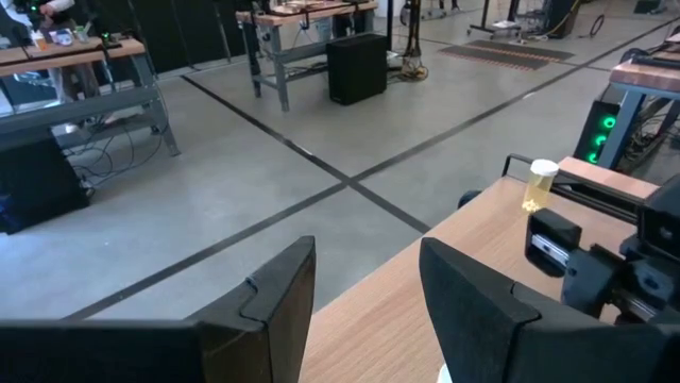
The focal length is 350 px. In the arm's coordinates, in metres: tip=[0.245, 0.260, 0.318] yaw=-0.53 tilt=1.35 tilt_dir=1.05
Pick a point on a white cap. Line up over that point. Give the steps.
White cap: at (544, 168)
Spot straight below the gripper: below the picture
Gap right in the picture ≈ 0.208 m
Gap up in the picture ≈ 0.255 m
Picture right, in the arm's axes = (cos(yaw), sin(yaw)) = (cos(-0.53), sin(-0.53)) = (0.863, -0.506)
Picture up, in the arm's axes = (-sin(yaw), cos(yaw)) = (0.506, 0.863)
Move = gap right · picture right + gap up · picture up = 0.208 · (0.863, -0.506) + 0.255 · (0.506, 0.863) = (0.309, 0.115) m
Goal = tip + move = (0.245, 0.260) + (0.309, 0.115) = (0.554, 0.375) m
Length of the move = √(0.309² + 0.115²) = 0.330 m
Lined up before moving (within 0.02 m)? 0.330 ≥ 0.02, so no
